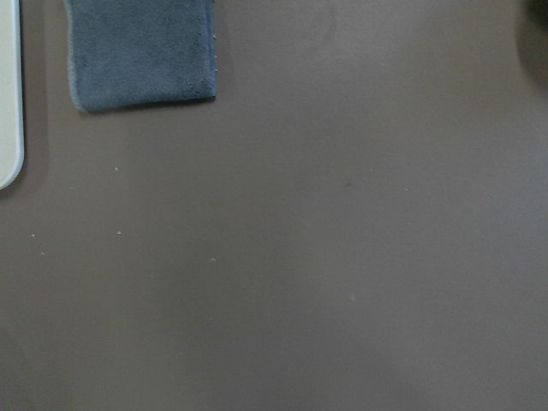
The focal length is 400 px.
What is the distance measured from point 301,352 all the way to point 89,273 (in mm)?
195

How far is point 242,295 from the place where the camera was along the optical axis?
0.333 metres

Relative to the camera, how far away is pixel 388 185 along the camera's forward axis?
1.061 ft

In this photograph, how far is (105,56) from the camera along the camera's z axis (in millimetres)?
339

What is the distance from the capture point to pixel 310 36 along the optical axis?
0.332 metres

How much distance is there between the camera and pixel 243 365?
33.2 cm

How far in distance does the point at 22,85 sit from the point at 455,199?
388 millimetres

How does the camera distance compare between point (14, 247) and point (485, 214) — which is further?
point (14, 247)

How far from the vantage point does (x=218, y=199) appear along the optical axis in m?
0.336

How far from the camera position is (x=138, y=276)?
34.1 cm

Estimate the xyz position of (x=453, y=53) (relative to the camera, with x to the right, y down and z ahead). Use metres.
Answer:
(0.144, -0.122, 0.320)

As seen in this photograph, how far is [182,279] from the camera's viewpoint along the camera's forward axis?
0.338m

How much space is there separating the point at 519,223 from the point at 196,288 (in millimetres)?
267

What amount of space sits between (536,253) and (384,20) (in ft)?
0.732

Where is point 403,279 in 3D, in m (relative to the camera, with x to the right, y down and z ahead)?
(0.104, 0.061, 0.321)

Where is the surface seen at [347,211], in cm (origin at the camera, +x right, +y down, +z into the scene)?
(5.9, 0.6, 32.6)

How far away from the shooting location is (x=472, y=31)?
31.9cm

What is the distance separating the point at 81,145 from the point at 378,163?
0.257 metres

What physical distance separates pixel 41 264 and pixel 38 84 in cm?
16.0

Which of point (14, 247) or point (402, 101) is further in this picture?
point (14, 247)
